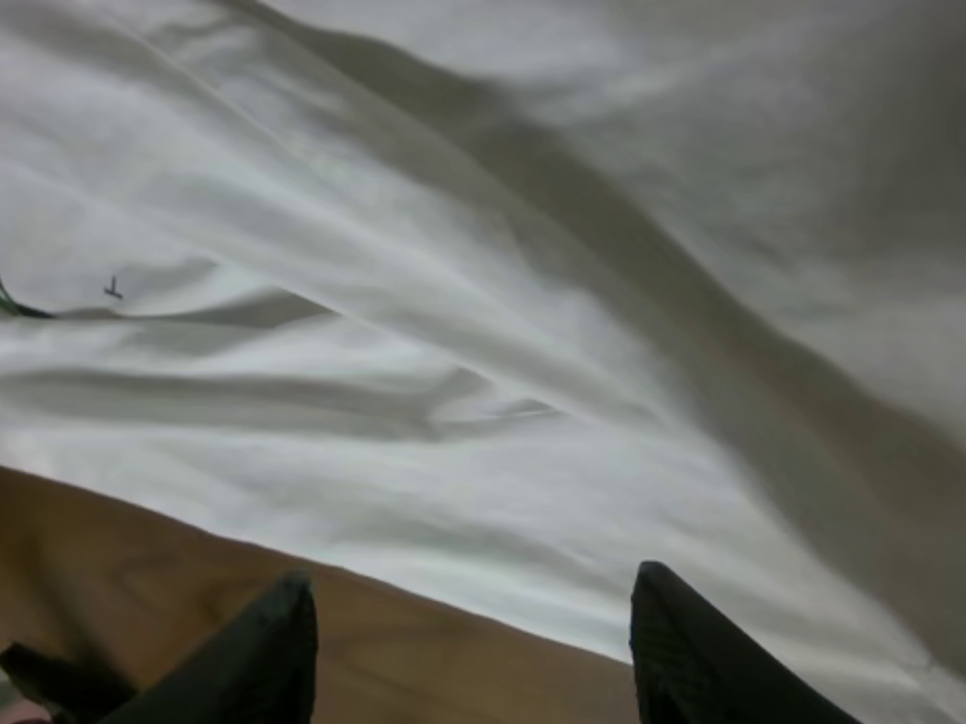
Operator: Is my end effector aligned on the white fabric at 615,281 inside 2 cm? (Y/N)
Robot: N.
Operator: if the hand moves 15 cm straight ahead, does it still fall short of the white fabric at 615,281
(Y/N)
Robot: N.
